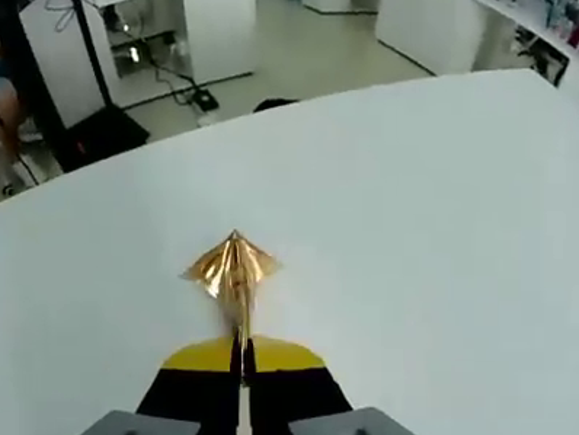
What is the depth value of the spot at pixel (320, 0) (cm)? 265.1 cm.
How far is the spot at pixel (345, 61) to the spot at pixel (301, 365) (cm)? 228.6 cm.
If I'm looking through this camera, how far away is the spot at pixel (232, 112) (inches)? 58.8 in.
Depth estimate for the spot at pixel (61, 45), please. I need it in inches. 37.2 in.
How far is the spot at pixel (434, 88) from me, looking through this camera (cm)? 28.7 cm.
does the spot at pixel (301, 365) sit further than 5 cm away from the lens Yes.
